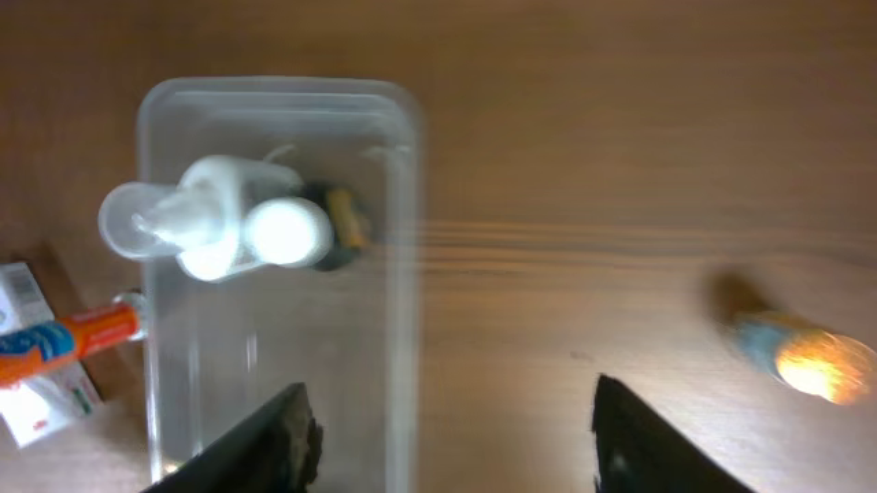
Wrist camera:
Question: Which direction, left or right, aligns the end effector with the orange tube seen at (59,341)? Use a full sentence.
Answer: Measured against the claw, the orange tube seen at (59,341) lies left.

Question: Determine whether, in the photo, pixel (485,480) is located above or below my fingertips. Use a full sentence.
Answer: Pixel (485,480) appears below the fingertips in the photo.

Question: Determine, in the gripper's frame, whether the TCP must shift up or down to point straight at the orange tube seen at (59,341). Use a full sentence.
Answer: To aim directly at the orange tube seen at (59,341), the end effector must shift, in its own frame, down.

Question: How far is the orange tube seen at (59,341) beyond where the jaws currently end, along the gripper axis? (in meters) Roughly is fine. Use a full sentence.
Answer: The forward distance from the fingertips along the tool axis to the orange tube seen at (59,341) is 0.13 meters.

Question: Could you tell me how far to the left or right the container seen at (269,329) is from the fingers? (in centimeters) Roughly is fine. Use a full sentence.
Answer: Compared with the fingertips, the container seen at (269,329) sits off to the side by 12 centimeters left.

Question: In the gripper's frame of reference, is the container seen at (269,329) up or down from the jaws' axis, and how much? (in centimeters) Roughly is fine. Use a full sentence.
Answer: The up/down offset of the container seen at (269,329) from the tool axis, in the end effector's frame, is 12 centimeters down.

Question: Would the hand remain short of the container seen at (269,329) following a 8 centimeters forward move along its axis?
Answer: Yep

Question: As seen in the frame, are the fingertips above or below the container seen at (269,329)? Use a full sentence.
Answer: The fingertips appear below the container seen at (269,329) in the frame.

